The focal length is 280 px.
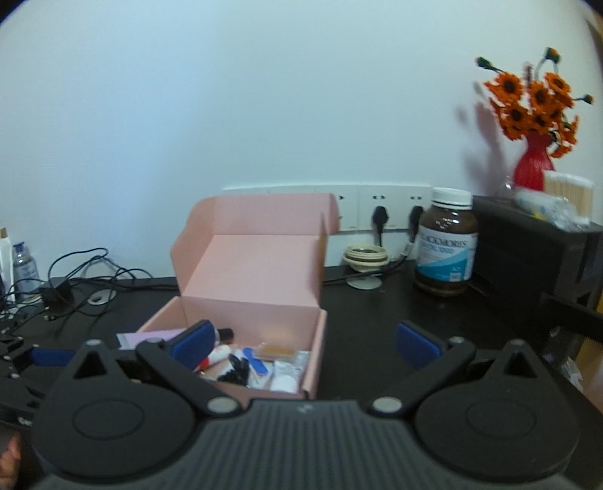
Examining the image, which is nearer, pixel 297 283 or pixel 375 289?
pixel 297 283

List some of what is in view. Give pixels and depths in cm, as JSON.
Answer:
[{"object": "black cabinet", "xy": [535, 256], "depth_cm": 29.2}, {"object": "tape roll", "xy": [366, 258], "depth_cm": 49.2}, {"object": "brown supplement bottle", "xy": [447, 245], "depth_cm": 37.3}]

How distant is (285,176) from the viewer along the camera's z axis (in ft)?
1.640

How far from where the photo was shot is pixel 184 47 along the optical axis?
392 millimetres

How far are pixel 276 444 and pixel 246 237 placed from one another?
1.118 ft

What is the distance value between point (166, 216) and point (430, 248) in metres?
0.473

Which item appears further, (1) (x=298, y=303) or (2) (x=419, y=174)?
(2) (x=419, y=174)

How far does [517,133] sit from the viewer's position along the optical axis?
41.1 cm

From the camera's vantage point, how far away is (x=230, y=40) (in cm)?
40.2

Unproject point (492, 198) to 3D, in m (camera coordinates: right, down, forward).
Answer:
(0.397, -0.123, 0.479)

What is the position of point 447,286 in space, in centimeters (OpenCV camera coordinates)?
(22.2, 4.5, 38.9)

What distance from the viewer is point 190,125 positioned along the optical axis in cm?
44.7

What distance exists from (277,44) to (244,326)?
0.496 metres

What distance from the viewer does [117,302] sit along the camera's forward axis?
1.326 feet

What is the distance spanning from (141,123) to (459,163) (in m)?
0.673

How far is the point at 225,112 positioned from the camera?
1.475ft

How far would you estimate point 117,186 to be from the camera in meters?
0.458
